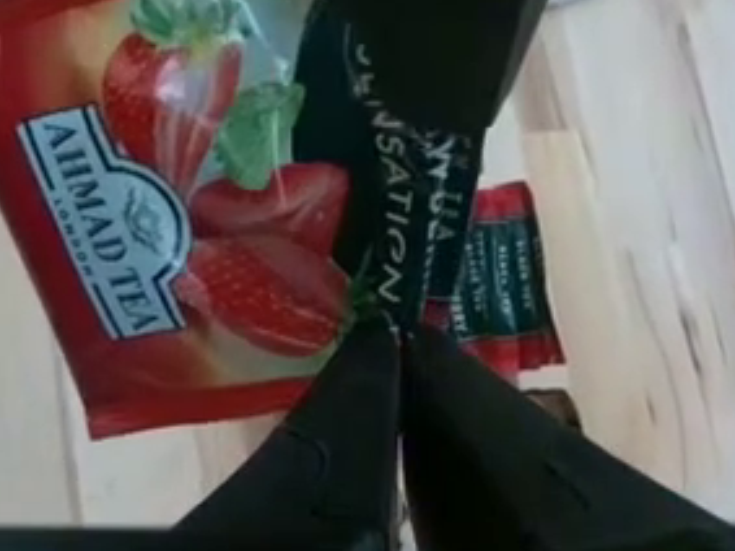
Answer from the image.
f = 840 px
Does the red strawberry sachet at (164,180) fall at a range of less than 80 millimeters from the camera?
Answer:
No
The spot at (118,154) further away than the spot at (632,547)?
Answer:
Yes
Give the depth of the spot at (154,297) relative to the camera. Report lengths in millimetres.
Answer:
Around 111 millimeters
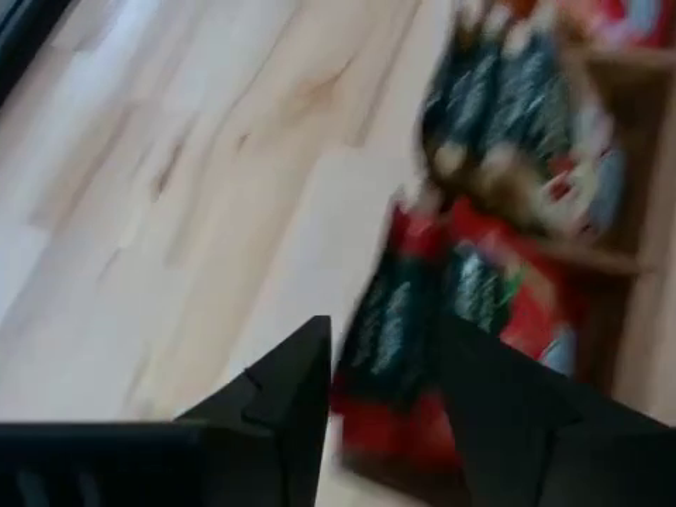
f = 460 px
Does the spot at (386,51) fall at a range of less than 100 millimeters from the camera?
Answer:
No
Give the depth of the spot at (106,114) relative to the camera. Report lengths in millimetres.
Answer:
Around 276 millimeters
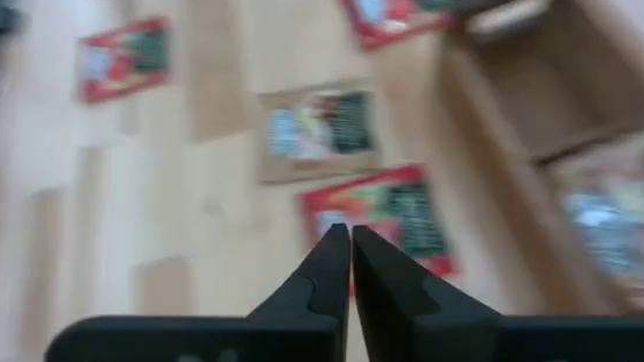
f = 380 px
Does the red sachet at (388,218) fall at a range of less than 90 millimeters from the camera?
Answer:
No
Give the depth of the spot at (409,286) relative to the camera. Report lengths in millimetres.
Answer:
Around 69 millimeters
